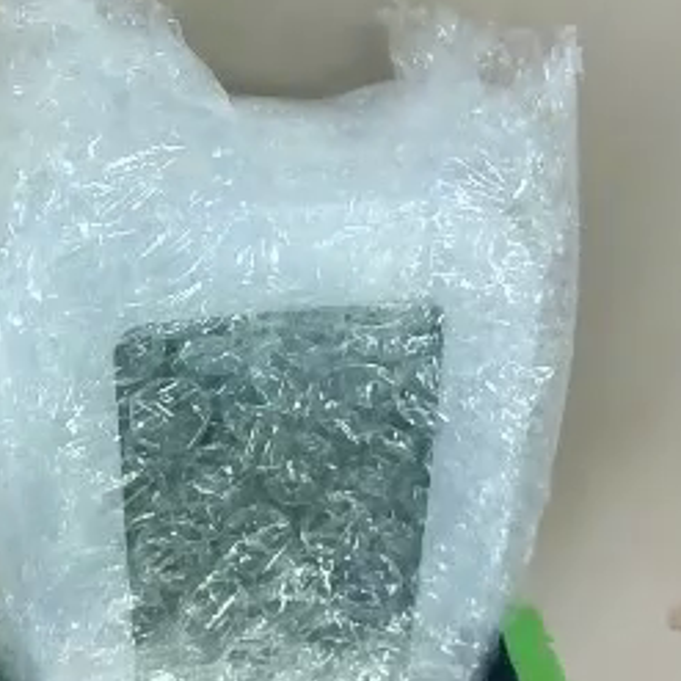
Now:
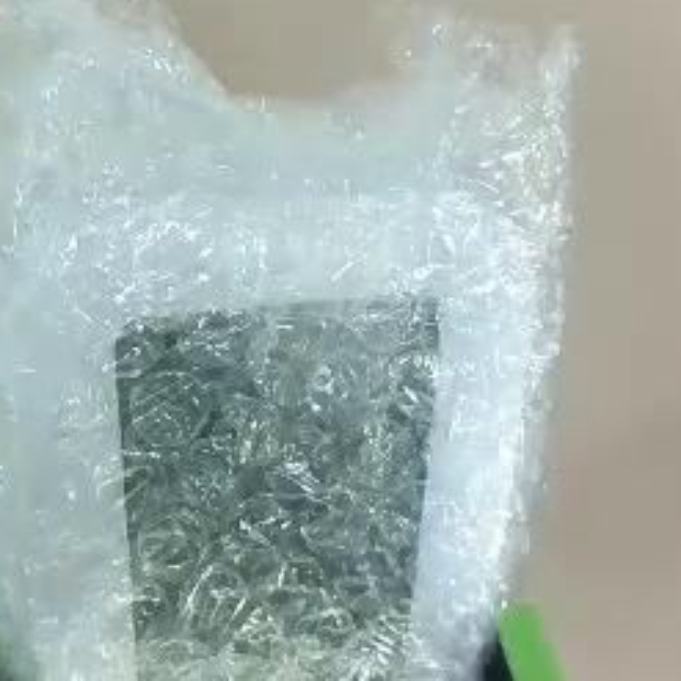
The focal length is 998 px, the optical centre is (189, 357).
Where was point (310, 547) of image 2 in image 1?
moved
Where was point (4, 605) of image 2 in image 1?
moved
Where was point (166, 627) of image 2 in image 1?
moved
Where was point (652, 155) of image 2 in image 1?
out of view
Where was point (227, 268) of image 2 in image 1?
moved
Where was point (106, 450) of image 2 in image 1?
moved
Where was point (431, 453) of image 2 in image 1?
moved
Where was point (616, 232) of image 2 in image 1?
out of view
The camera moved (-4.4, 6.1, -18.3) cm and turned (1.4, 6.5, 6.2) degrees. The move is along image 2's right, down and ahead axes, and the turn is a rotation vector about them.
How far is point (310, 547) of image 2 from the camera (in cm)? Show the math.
Same point in image 1: it moved, so can't triangulate
Depth ≈ 11.5 cm
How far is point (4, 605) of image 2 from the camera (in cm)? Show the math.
Same point in image 1: it moved, so can't triangulate
Depth ≈ 11.3 cm
